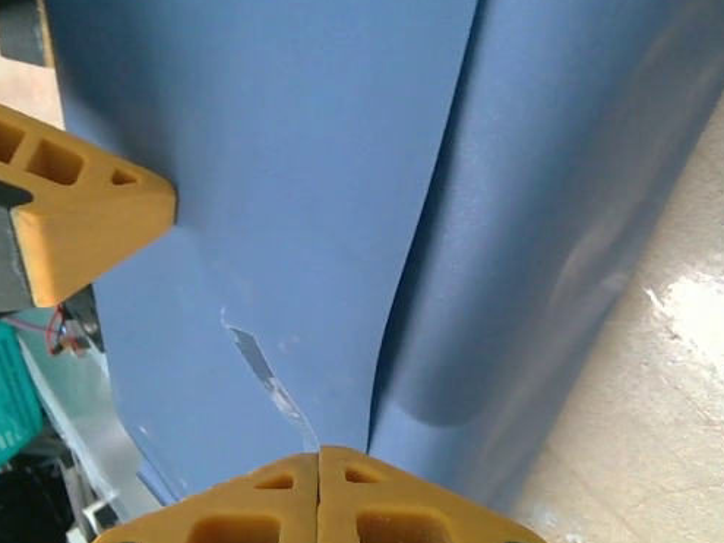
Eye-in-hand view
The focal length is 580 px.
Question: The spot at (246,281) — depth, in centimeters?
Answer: Maybe 13.4cm.

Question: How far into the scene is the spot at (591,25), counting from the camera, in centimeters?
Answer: Approximately 6.6cm.

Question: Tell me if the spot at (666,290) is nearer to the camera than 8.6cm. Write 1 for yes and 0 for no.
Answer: 0

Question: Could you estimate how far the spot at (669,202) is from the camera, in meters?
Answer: Looks like 0.128m.

